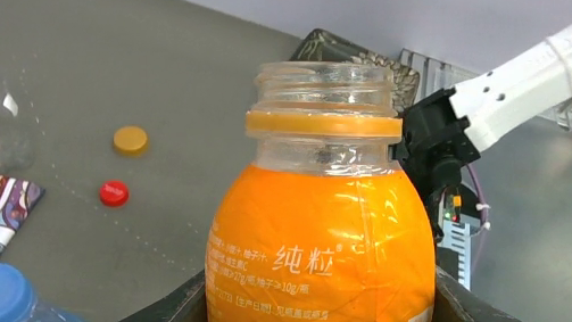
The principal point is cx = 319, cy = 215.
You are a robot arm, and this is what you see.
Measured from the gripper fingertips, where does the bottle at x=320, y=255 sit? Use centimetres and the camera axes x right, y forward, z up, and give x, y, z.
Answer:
(-0.1, -5.4, 1.1)
